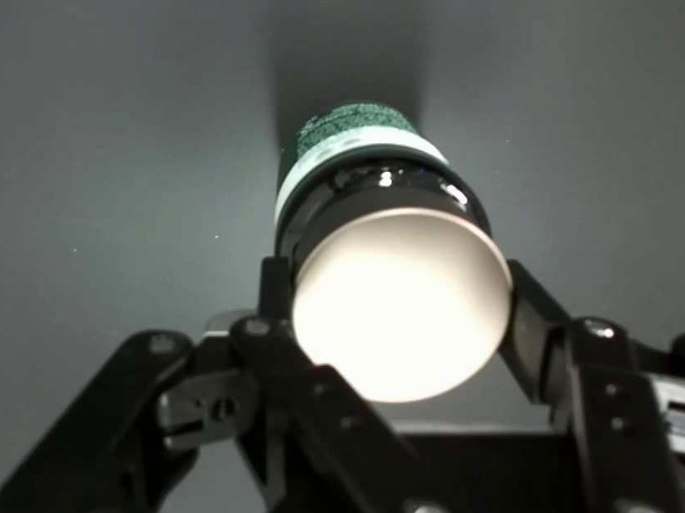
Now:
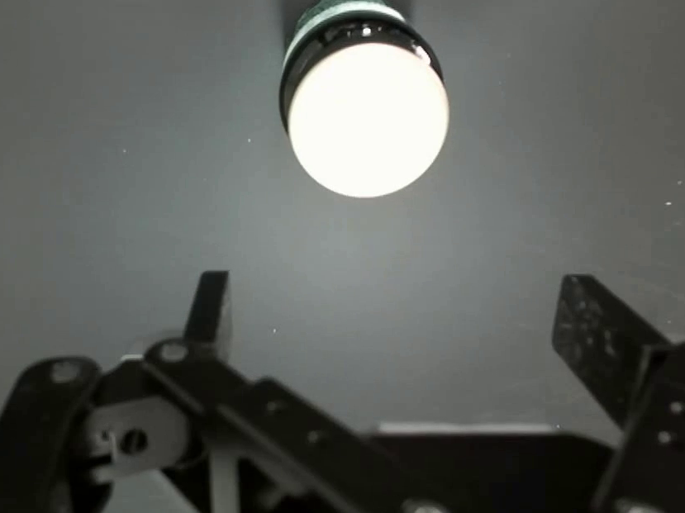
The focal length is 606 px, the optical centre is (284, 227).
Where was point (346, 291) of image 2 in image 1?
hidden
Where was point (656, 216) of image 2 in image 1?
[680, 313]
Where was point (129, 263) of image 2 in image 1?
hidden
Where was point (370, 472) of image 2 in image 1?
on the gripper
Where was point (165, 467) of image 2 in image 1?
on the gripper
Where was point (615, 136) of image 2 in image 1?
[629, 226]
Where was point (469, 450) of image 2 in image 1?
on the gripper
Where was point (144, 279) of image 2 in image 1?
hidden
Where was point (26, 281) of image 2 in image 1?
out of view
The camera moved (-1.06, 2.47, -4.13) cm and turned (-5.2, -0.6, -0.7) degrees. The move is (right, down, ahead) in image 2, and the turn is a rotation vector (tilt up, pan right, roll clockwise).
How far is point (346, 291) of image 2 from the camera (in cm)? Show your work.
Same point in image 1: hidden, so can't triangulate
Estimated depth ≈ 38.3 cm
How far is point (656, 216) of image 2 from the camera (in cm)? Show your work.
Same point in image 1: (680, 313)
Lens distortion: small
Without the rotation = (680, 313) rotated by (5.2, 0.6, 0.7) degrees = (685, 263)
Disparity in y = 263 − 216 = 47 px
Pixels from centre = 263 − 227 = 36 px
Depth = (focal length × move down − pixels from centre × move ahead) ÷ disparity = (606 × 2.47 − 36 × (-4.13)) ÷ 47 = (1496.82 − (-148.68)) ÷ 47 = 1645.5 ÷ 47 = 35.0 cm
